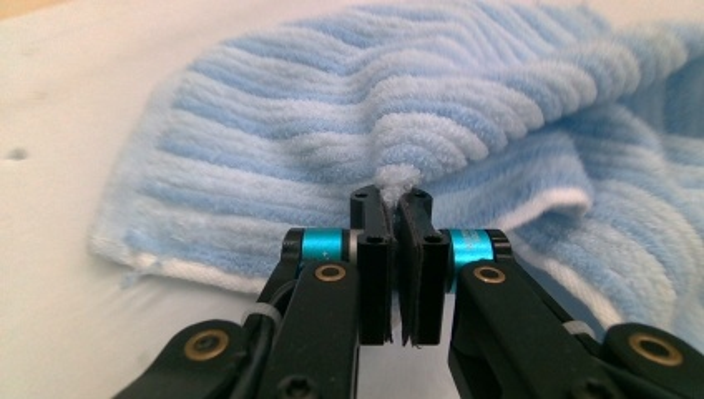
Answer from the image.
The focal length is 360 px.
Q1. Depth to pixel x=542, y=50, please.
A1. 6.6 inches

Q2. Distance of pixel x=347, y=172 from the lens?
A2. 4.9 inches

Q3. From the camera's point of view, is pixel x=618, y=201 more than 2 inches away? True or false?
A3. true

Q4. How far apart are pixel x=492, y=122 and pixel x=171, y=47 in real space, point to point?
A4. 6.4 inches

